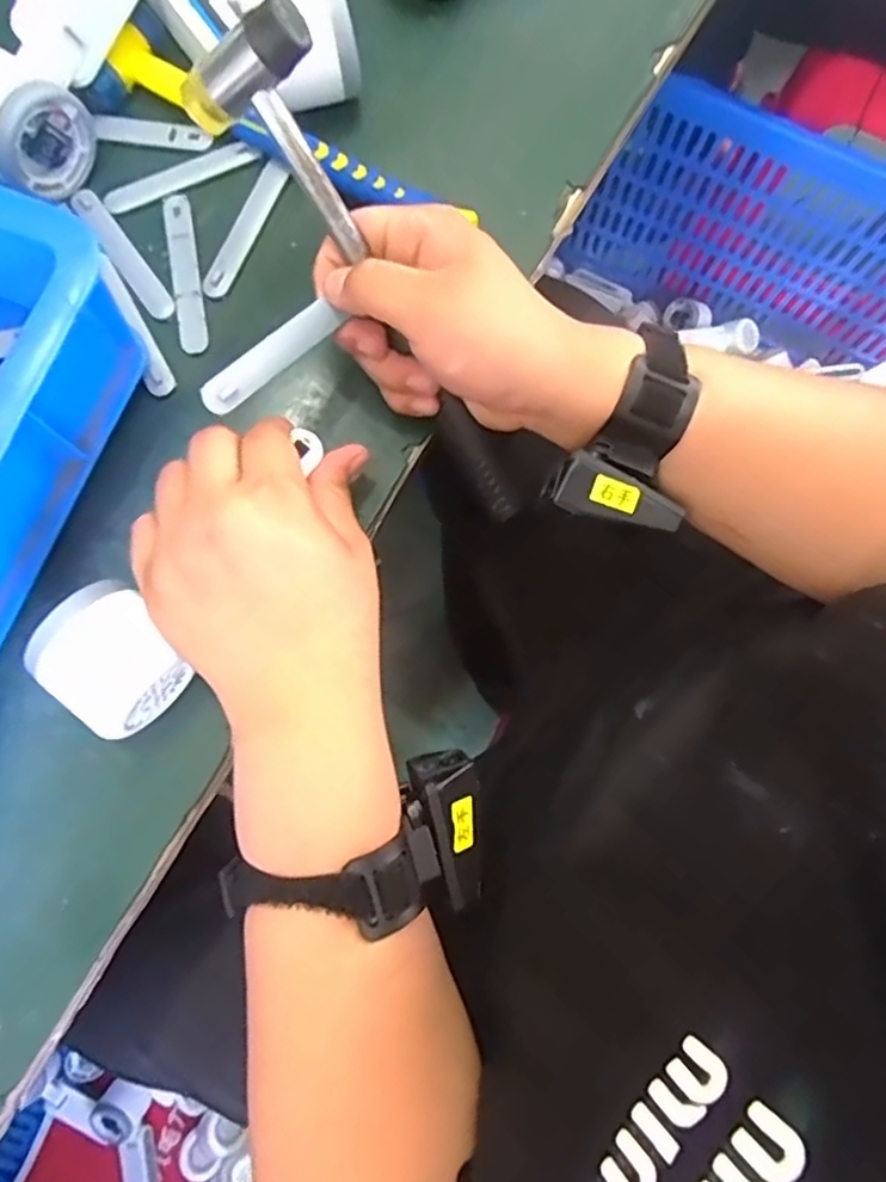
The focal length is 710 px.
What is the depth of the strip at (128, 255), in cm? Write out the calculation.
Edges: (77, 193), (169, 318)
Real span ~ 8.8 cm
Span in the image = sqrt((169 - 77)**2 + (318 - 193)**2) = 155 px
Distance from the camera = focal length * real span / span in the image = 710 * 8.8 / 155 = 40.3 cm
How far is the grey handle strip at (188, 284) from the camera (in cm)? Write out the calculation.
Edges: (174, 195), (196, 356)
Real span ~ 9.1 cm
Span in the image = sqrt((196 - 174)**2 + (356 - 195)**2) = 162 px
Distance from the camera = focal length * real span / span in the image = 710 * 9.1 / 162 = 39.9 cm
